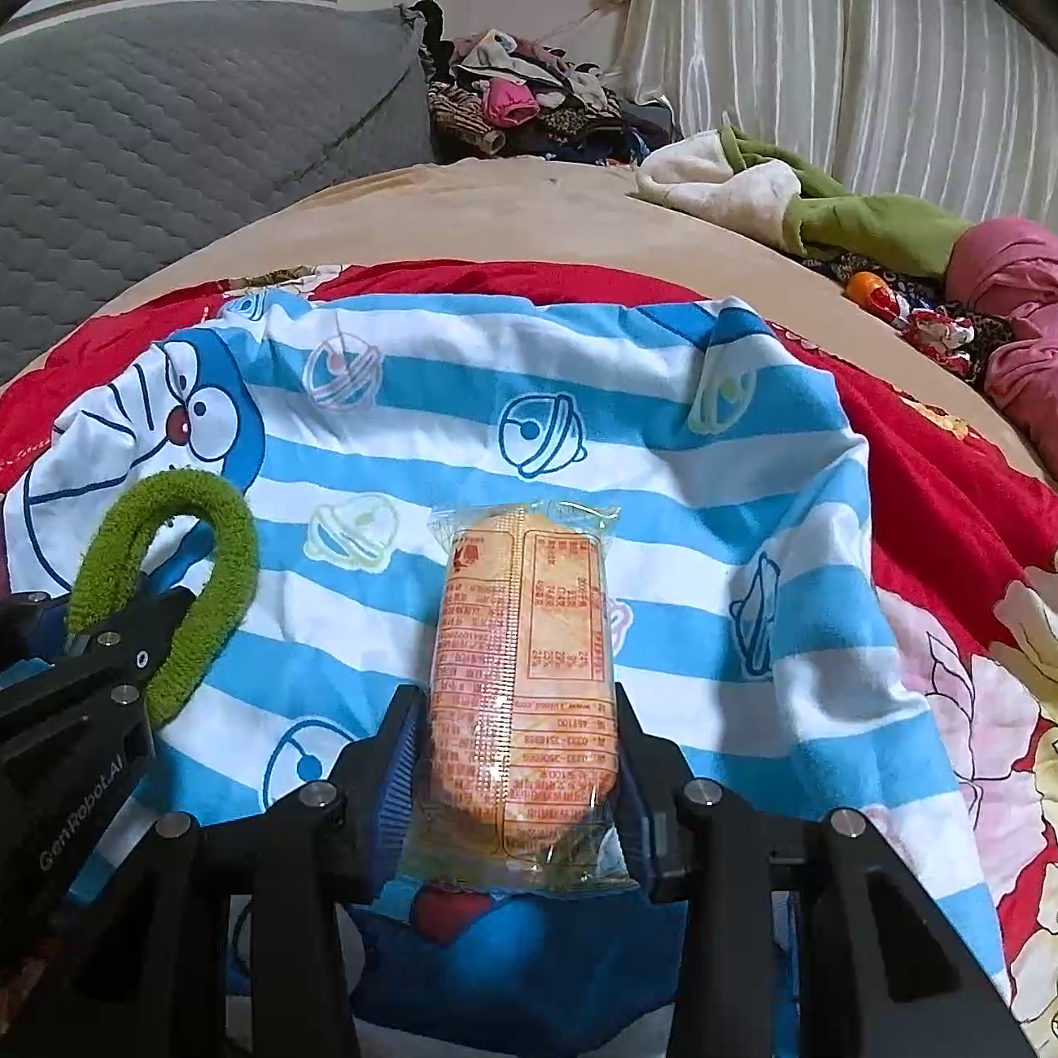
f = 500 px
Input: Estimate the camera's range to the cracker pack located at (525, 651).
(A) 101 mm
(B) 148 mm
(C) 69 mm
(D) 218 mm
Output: (A) 101 mm
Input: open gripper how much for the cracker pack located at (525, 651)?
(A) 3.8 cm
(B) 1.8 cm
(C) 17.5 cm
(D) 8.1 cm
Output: (A) 3.8 cm
